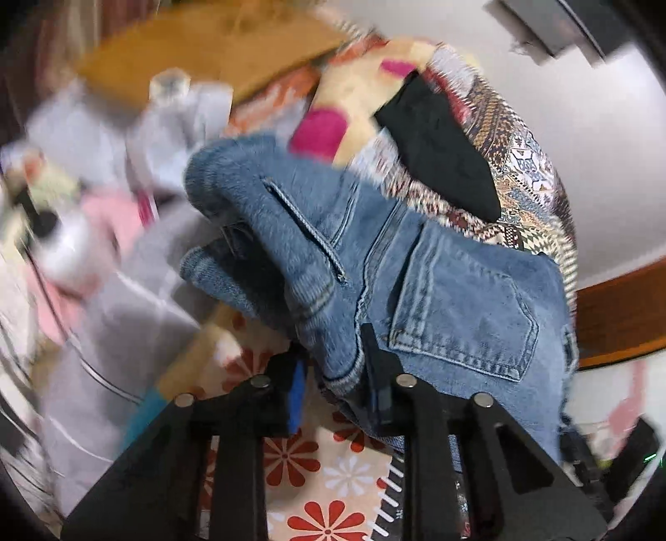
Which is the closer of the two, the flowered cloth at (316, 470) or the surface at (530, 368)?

The flowered cloth at (316, 470)

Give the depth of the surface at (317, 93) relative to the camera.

About 27.7 cm

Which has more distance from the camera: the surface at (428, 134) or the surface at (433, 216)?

The surface at (428, 134)

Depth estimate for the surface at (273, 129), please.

About 25.4 cm

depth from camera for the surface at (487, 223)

About 33.1 cm

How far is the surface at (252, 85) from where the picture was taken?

About 25.6 cm

